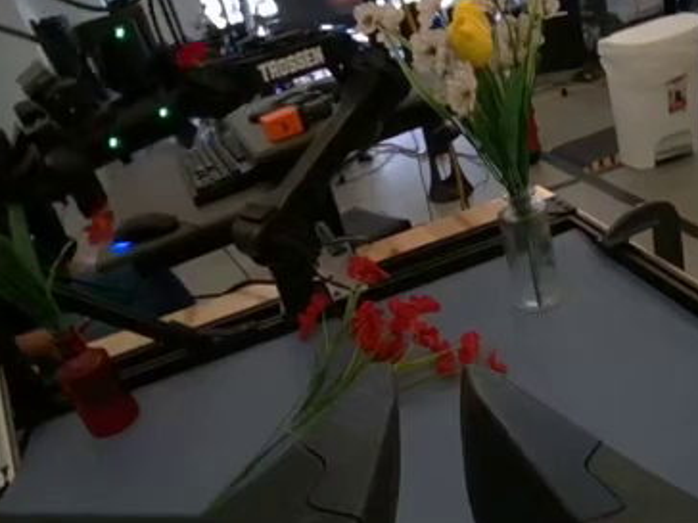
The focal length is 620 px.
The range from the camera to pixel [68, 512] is 0.610 m.
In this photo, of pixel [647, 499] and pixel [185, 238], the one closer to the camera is pixel [647, 499].
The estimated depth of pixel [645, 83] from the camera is 2.809 m.
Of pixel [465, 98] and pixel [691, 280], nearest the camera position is pixel [465, 98].
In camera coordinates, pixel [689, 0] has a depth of 4.344 m.
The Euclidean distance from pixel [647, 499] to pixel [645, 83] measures 3.164 m.
